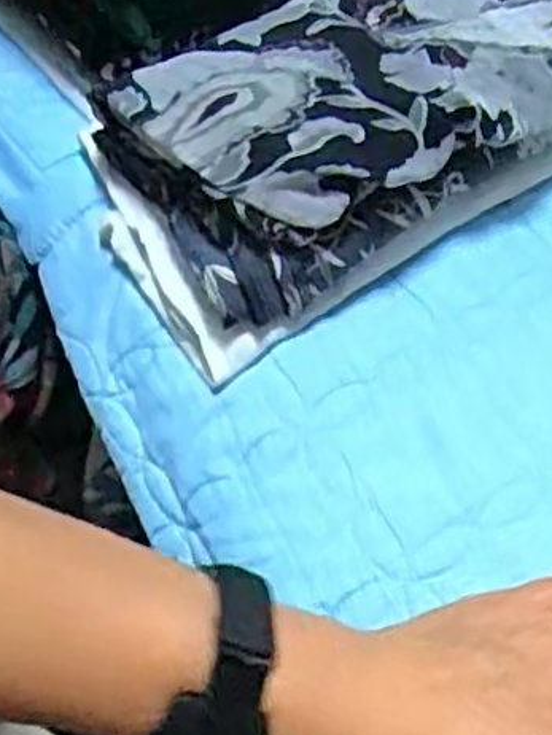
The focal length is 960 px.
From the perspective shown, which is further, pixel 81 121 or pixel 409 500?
pixel 81 121

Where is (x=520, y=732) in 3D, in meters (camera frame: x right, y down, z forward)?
(0.090, 0.131, 0.366)

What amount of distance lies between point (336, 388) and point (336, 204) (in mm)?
100

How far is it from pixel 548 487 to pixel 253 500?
14.9 centimetres

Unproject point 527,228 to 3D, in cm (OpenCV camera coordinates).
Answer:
(15.0, -8.2, 55.7)

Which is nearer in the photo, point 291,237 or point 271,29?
point 291,237

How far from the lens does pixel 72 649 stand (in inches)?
13.07

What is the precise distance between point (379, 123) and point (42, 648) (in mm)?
288

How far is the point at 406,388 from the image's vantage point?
1.687 ft

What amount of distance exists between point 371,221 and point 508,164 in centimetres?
11.6

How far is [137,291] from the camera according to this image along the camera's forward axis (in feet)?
1.800

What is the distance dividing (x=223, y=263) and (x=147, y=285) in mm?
62

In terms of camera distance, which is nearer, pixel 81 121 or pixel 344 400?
pixel 344 400

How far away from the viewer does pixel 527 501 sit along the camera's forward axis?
486mm

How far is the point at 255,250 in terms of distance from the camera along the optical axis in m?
0.491

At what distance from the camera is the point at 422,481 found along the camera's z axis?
49.4 cm

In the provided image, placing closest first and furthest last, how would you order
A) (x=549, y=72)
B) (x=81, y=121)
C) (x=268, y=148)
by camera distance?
(x=268, y=148), (x=549, y=72), (x=81, y=121)

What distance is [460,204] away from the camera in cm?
55.1

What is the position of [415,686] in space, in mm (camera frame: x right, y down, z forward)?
(52, 115, 371)

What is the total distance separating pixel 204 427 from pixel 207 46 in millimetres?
213

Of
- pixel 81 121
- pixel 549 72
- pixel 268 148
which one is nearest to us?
pixel 268 148

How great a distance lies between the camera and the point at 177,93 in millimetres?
510
